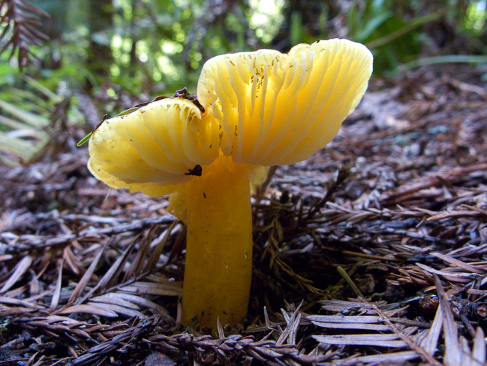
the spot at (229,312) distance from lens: 8.0 centimeters
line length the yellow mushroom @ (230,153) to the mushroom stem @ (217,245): 2.2 centimeters
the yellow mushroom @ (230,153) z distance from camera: 7.6 centimeters
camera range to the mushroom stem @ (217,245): 8.1 centimeters
